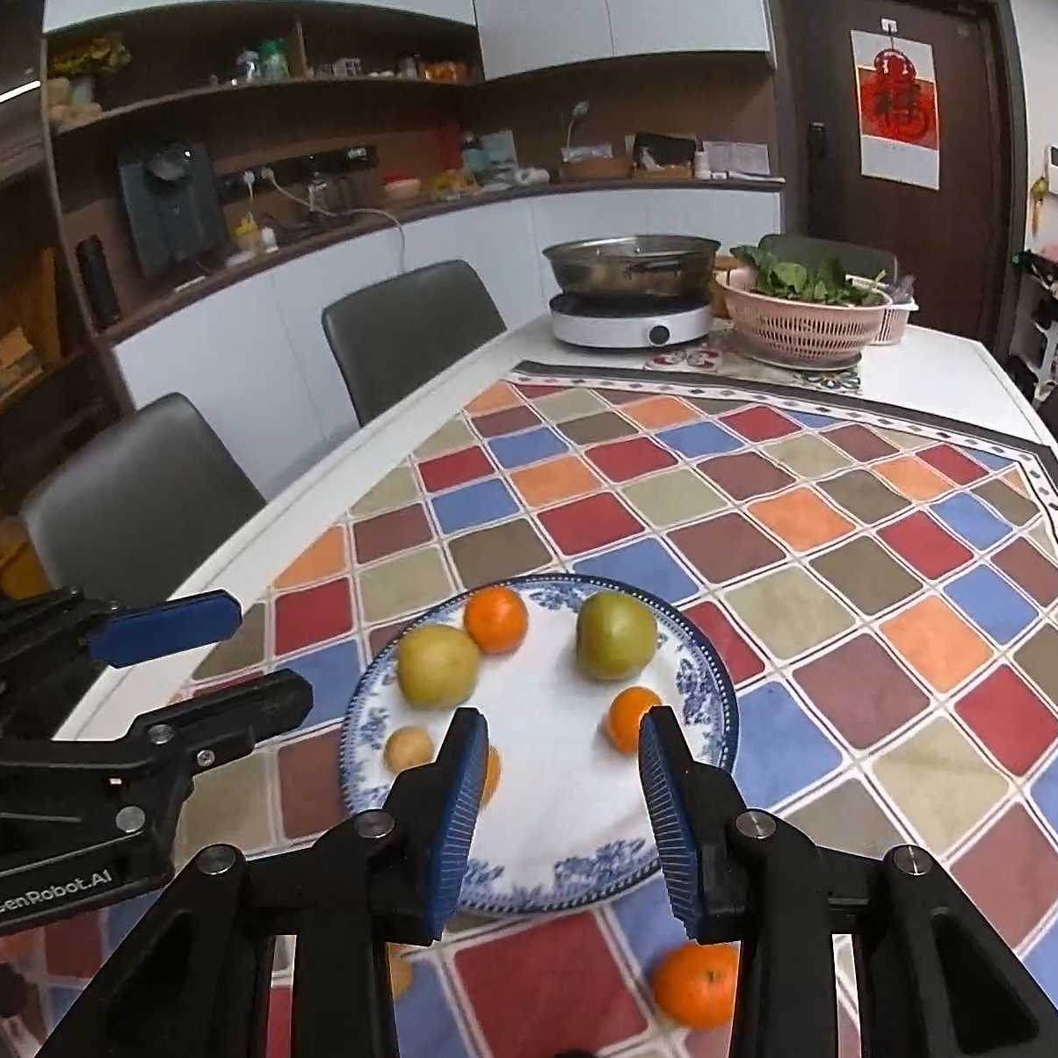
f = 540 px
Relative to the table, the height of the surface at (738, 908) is 7 in.
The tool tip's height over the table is 6 in.
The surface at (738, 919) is 7 in above the table.
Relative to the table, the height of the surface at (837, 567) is 0 in.
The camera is 10 in above the table.
